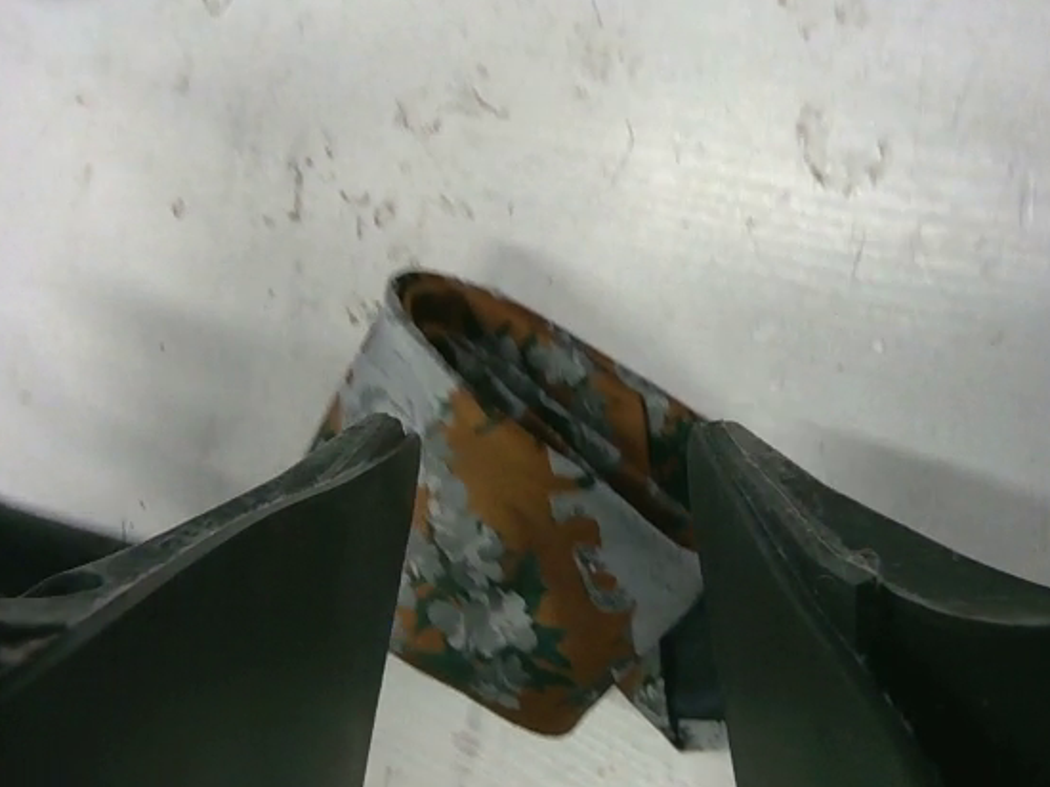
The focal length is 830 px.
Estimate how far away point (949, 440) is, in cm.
19.2
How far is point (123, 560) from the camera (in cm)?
8.0
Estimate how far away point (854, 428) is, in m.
0.202
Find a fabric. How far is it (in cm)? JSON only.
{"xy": [550, 568], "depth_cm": 18.9}
